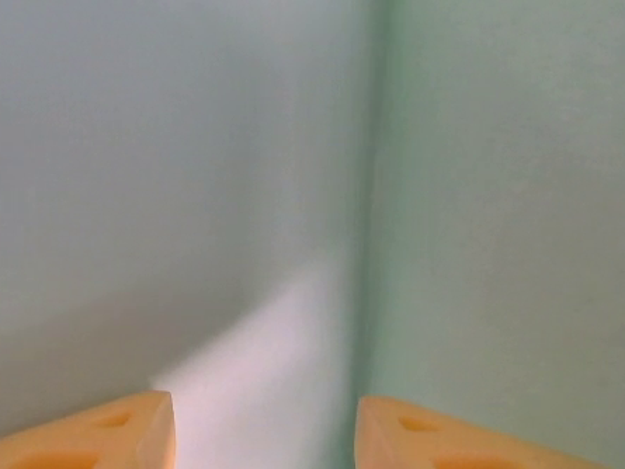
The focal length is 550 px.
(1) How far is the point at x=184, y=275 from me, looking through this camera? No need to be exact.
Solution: Looks like 9 cm.
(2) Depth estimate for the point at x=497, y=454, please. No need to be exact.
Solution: 7 cm.
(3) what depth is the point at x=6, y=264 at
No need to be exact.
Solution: Its depth is about 7 cm.
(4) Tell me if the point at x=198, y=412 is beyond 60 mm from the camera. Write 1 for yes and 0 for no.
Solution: 1
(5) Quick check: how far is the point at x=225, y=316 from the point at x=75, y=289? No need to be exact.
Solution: 3 cm
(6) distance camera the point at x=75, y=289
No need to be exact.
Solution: I'd say 8 cm.
